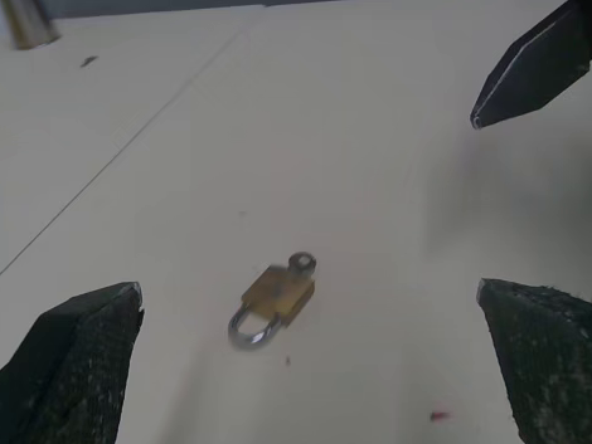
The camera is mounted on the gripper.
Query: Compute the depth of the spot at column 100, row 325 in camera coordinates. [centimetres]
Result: approximately 7.7cm
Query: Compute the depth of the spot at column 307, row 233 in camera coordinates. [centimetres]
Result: approximately 24.2cm
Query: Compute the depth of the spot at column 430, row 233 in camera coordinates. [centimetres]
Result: approximately 22.9cm
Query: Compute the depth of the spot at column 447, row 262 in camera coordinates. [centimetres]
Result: approximately 21.3cm
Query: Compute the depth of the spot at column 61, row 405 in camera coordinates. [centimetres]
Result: approximately 6.3cm
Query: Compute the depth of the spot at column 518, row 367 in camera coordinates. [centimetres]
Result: approximately 8.8cm
